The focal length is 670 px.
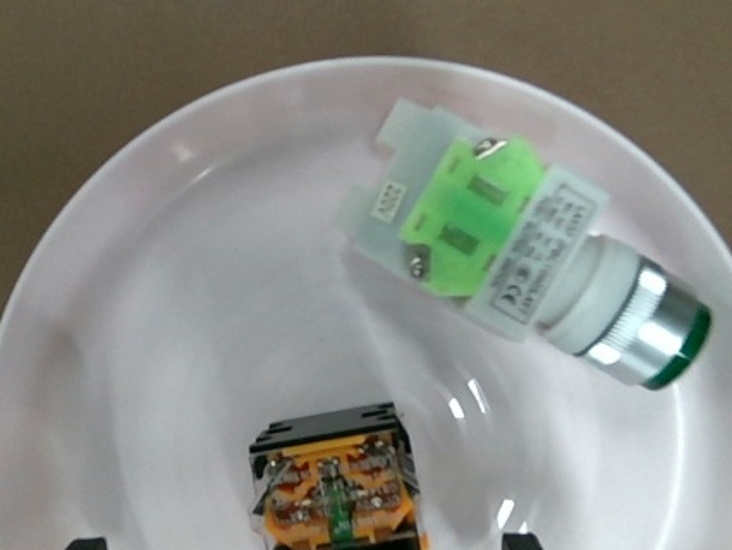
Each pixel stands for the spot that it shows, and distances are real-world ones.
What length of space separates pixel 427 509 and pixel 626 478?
0.050 meters

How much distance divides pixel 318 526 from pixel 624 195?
103 mm

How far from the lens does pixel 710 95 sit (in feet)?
0.557

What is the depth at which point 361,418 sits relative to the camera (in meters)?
0.153

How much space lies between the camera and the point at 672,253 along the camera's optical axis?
0.518 feet

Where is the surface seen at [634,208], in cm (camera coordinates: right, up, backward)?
(6.3, 1.5, -15.8)

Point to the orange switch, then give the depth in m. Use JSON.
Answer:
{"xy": [337, 537], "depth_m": 0.140}

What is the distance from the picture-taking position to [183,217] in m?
0.163

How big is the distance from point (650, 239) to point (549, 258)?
35 mm

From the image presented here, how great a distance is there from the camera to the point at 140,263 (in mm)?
163

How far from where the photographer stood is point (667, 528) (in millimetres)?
162

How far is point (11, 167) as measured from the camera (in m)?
0.169

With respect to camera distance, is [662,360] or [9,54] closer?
[662,360]

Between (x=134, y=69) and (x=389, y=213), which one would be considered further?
(x=134, y=69)

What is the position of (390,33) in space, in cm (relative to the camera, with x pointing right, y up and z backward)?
(0.6, 6.1, -17.0)

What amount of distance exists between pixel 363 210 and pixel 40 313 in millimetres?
82

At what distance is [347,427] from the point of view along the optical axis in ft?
0.483

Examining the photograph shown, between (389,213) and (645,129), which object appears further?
(645,129)

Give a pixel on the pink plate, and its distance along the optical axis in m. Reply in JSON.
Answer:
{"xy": [140, 318], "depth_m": 0.165}
